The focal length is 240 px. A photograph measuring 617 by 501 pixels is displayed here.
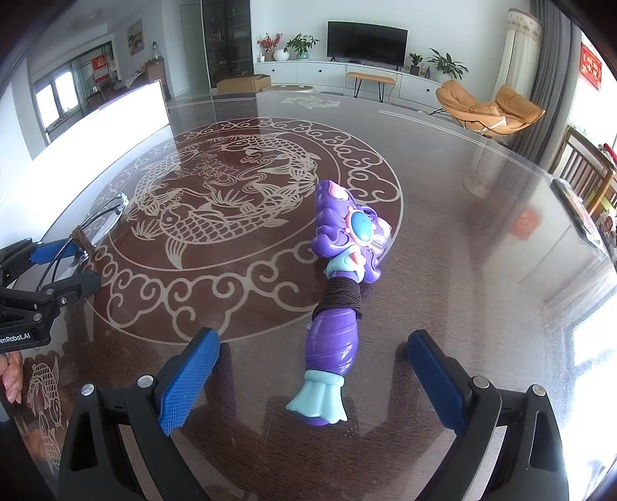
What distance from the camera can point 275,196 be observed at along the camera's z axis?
18.4cm

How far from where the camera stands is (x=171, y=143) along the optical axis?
274 millimetres

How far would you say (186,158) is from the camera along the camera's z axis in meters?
0.23

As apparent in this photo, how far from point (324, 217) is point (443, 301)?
0.09 m

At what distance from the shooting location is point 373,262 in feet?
0.41

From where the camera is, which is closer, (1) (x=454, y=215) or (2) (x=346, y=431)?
(2) (x=346, y=431)

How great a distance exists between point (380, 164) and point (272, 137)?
136 millimetres

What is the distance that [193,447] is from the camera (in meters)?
0.08

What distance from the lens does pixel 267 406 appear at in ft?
0.31

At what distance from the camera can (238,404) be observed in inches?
3.73

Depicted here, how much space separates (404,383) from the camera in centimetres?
10.1

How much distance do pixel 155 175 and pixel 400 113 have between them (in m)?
0.41

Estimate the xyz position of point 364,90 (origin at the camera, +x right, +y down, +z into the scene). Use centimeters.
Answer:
(56.7, -190.2, 204.0)

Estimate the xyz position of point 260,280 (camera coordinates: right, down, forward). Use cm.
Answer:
(-3.1, 1.0, 13.7)

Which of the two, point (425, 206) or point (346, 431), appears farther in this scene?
point (425, 206)

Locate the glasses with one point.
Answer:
[112, 208]

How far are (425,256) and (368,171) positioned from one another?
106mm

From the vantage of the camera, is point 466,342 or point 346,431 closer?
point 346,431

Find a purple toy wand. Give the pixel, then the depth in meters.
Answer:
(347, 227), 0.120 meters
